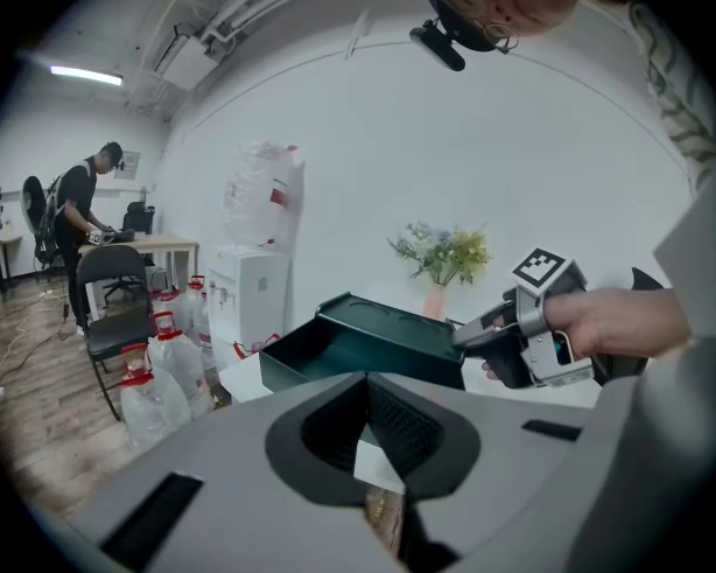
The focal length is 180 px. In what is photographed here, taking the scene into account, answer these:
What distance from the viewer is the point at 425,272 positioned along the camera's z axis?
62.9 centimetres

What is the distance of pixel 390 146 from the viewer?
1.958ft

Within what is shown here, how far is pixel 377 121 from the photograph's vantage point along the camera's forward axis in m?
0.593

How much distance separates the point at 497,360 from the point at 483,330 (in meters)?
0.048

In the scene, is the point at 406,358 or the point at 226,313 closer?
the point at 406,358

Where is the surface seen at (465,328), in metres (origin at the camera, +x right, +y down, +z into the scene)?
(0.153, 0.060, 0.223)

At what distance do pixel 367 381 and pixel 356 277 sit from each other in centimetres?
64.3

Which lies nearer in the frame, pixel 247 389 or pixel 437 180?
pixel 247 389

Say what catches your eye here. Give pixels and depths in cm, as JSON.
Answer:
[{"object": "dark green rectangular box", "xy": [409, 340], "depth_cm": 26.2}, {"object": "white bench", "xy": [245, 376], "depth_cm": 20.1}]

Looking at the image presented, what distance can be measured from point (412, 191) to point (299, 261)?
0.594 meters

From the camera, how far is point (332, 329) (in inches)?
11.19

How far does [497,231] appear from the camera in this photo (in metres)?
0.511

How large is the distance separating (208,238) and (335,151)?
1250mm

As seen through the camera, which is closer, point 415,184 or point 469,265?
point 469,265

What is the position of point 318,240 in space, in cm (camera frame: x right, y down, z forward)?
(-17.8, -20.7, 77.7)

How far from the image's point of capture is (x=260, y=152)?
0.565 m

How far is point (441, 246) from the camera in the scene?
0.441 meters

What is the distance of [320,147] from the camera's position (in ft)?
2.320
